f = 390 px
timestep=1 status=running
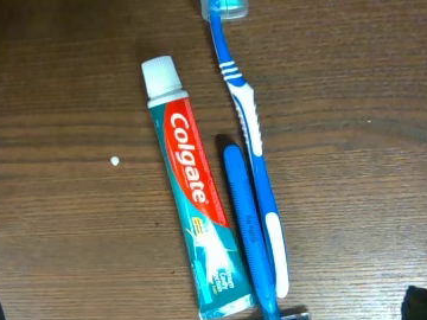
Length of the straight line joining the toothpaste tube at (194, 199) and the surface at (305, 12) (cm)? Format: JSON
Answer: {"answer_cm": 11}
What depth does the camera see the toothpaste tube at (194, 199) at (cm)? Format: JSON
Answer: {"answer_cm": 20}
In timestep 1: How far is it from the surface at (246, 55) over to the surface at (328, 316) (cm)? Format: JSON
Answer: {"answer_cm": 15}
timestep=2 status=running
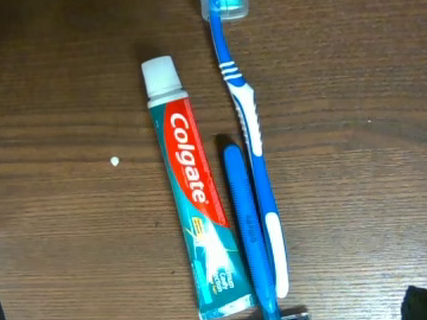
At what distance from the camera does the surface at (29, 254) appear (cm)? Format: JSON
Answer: {"answer_cm": 22}
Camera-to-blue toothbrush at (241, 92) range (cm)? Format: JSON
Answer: {"answer_cm": 20}
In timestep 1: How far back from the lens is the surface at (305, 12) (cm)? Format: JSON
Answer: {"answer_cm": 21}
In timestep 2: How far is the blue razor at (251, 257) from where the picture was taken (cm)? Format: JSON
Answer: {"answer_cm": 21}
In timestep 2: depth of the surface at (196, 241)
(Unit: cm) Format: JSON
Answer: {"answer_cm": 20}
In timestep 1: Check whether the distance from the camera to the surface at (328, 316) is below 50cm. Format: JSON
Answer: {"answer": true}
